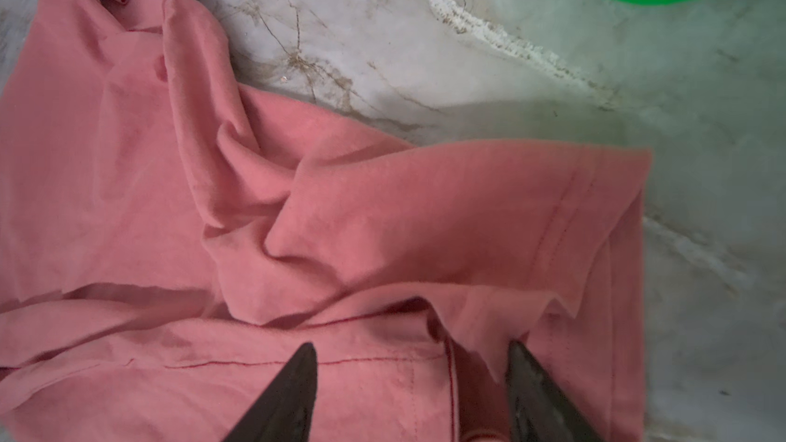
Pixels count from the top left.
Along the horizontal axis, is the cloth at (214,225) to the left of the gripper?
Yes
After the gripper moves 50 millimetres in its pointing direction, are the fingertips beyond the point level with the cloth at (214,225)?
No
